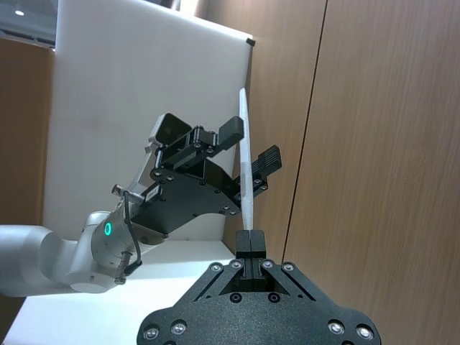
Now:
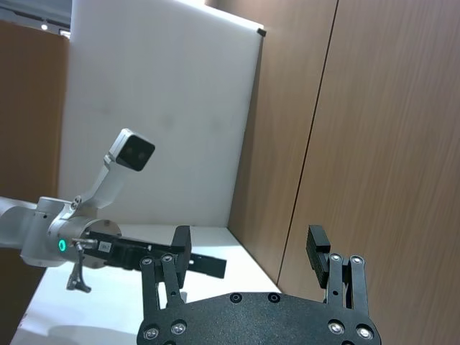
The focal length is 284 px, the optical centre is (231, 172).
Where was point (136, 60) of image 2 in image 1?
[124, 71]
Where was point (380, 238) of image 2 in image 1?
[382, 244]
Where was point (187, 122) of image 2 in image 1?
hidden
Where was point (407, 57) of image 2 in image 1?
[399, 58]
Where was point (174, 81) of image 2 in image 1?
[163, 92]
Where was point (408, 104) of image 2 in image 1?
[403, 105]
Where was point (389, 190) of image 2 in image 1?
[389, 194]
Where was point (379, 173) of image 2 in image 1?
[377, 177]
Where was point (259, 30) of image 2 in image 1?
[248, 40]
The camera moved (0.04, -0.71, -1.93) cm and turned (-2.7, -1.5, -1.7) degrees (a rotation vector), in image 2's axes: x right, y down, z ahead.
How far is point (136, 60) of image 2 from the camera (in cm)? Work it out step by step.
Match in image 1: (124, 71)
Lens distortion: small
Without the rotation = (124, 71) rotated by (2.7, 1.5, 1.7) degrees = (134, 54)
Parallax in y = 54 − 60 = -6 px, too small to triangulate
Depth by eye ≈ 76.2 cm
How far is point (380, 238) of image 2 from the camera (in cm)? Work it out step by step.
Match in image 1: (382, 244)
Lens distortion: small
Without the rotation = (382, 244) rotated by (2.7, 1.5, 1.7) degrees = (388, 235)
Parallax in x = 388 − 380 = 8 px, too small to triangulate
Depth by eye ≈ 43.3 cm
